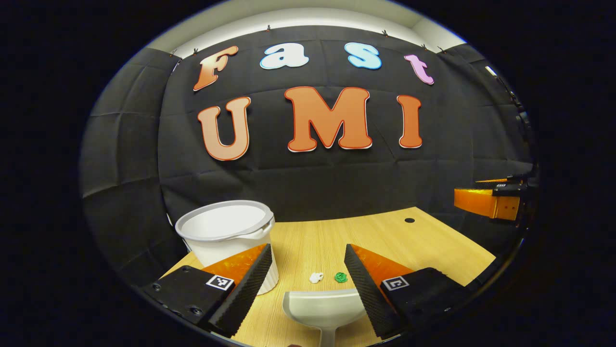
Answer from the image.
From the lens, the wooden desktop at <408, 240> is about 40.2cm away.
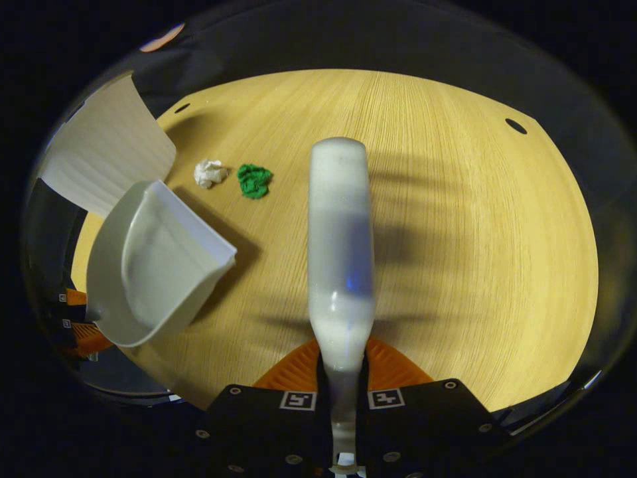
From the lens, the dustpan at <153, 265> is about 20.3cm away.
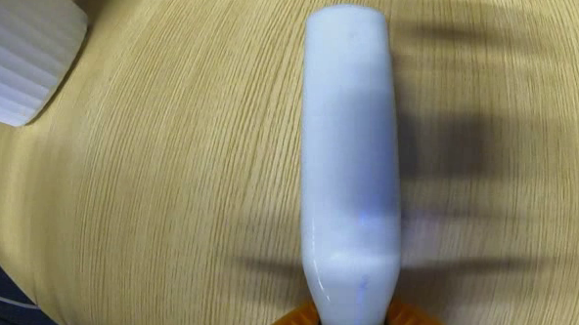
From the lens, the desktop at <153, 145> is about 20.6cm away.
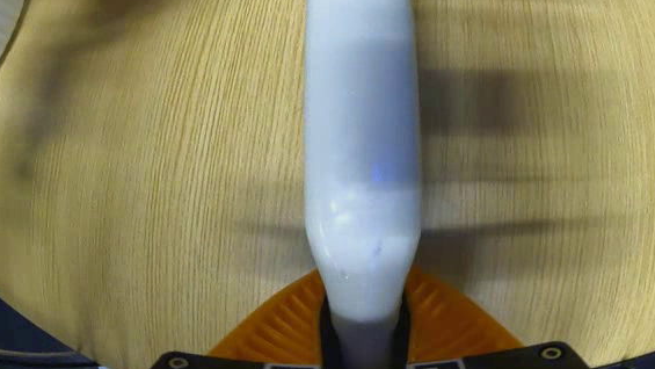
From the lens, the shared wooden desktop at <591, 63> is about 15.2cm away.
